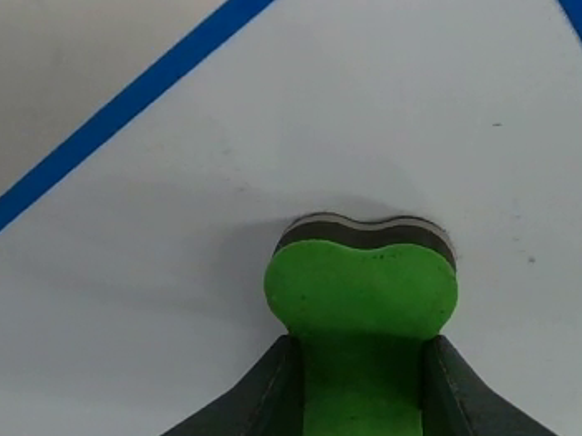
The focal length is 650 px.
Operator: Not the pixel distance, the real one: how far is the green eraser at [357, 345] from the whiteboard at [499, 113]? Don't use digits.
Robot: six centimetres
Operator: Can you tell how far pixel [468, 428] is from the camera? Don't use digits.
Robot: nine centimetres
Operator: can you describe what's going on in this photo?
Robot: dark gripper fingers are holding a green object with a rounded, two-lobed end and a dark layer underneath, like an eraser. it's over a whitish surface with blue stripes near the top corners and a few small dark specks.
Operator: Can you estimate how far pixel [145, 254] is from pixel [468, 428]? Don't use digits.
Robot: nine centimetres
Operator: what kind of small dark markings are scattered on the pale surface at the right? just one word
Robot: specks
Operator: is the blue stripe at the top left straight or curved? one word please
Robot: straight
